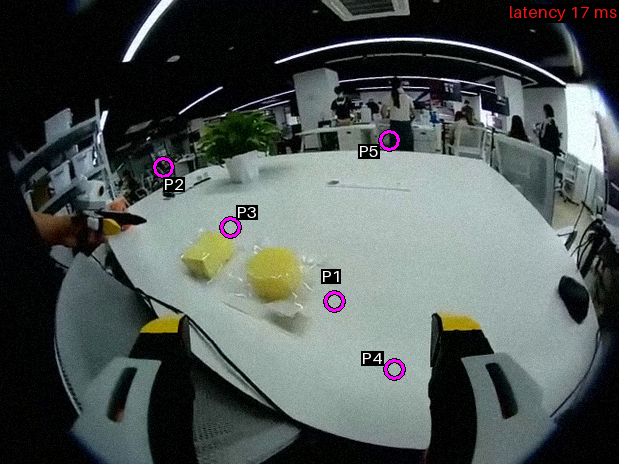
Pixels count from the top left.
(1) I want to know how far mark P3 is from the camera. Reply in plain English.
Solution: Along the camera's viewing axis, mark P3 is 50.0 cm out.
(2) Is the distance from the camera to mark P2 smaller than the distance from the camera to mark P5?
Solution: no
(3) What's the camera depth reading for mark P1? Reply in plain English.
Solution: The range from the camera to mark P1 is 26.1 cm.
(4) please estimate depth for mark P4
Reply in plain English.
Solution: Looking through the camera, mark P4 is about 16.2 cm away.
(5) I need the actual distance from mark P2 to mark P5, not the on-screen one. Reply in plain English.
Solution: The real-world distance between mark P2 and mark P5 is approximately 587.1 cm.
